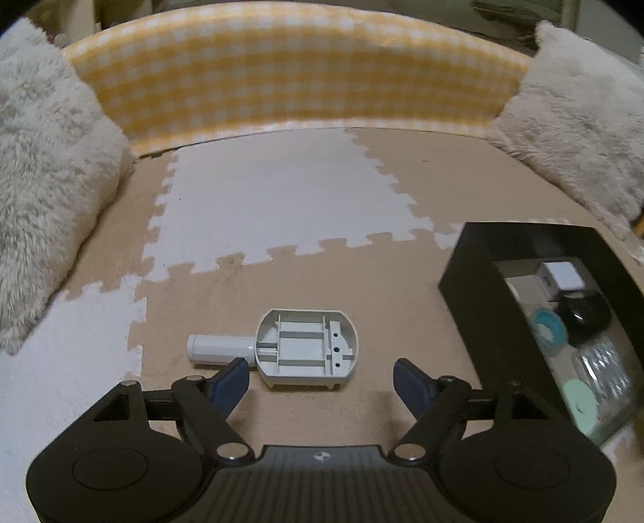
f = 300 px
Input: Need the farther of pixel <484, 173> and the black box at <483, 282> from the camera.
Output: Pixel <484, 173> is more distant.
Input: whether pixel <346, 178> is farther from the viewer than pixel <377, 150>
Yes or no?
Output: No.
Input: What's the depth to the yellow checked panel at <298, 68>?
Output: About 358 mm from the camera.
